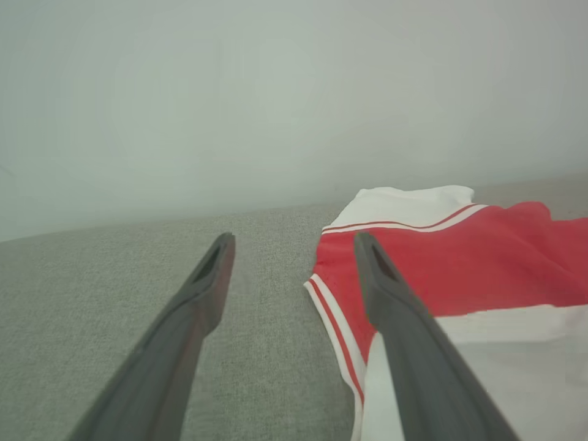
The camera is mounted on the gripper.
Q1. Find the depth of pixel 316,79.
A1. 39.0 centimetres

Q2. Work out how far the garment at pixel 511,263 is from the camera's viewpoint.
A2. 23.5 centimetres

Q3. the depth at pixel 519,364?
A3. 17.4 centimetres

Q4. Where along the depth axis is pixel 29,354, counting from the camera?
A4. 18.4 centimetres

